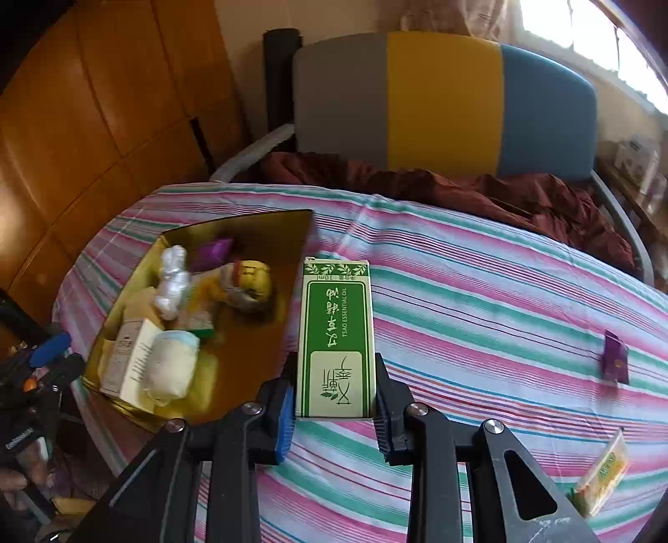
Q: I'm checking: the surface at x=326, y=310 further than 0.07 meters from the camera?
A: Yes
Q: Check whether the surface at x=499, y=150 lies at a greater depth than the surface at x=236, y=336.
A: Yes
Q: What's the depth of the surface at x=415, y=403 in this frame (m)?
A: Approximately 0.080 meters
